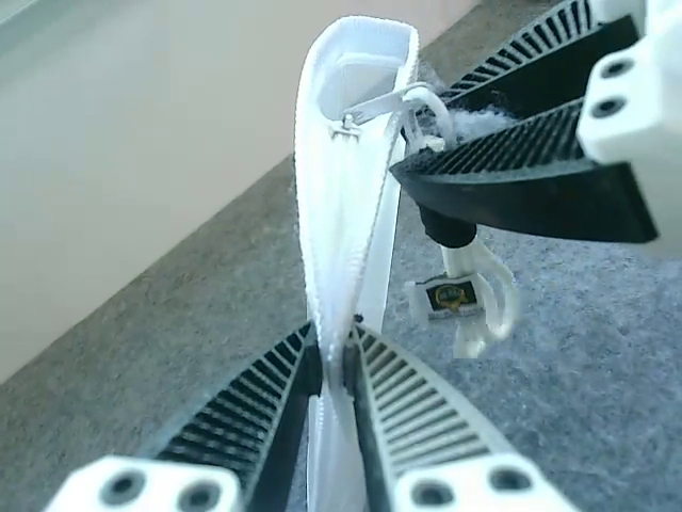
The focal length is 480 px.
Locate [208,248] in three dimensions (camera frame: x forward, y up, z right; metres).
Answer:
(0.479, 0.006, -0.133)

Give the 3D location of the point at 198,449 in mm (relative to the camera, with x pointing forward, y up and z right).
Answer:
(84, -34, -25)

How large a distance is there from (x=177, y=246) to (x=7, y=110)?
187 mm

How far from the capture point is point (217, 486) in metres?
0.07

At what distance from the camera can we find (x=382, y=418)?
0.304ft

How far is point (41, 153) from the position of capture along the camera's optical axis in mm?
425

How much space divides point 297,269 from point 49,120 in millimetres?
250

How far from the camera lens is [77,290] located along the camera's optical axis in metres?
0.51

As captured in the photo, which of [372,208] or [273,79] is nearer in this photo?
[372,208]

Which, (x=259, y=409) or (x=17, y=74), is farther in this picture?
(x=17, y=74)

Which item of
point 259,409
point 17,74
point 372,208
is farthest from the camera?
point 17,74

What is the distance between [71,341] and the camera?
47.2 centimetres

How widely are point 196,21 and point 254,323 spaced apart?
0.28 m

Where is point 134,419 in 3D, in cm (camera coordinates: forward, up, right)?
(36.6, -12.6, -15.7)

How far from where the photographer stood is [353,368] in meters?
0.12

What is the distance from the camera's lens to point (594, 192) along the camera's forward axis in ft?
0.30

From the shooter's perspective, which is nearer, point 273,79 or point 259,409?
point 259,409

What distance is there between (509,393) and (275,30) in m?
0.40

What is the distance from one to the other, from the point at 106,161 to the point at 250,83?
6.31 inches

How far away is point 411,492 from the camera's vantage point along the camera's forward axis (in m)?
0.07

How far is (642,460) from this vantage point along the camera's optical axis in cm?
21.5

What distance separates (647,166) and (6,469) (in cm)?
48.6

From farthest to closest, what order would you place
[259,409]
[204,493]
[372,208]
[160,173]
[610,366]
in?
[160,173] > [610,366] > [372,208] > [259,409] > [204,493]
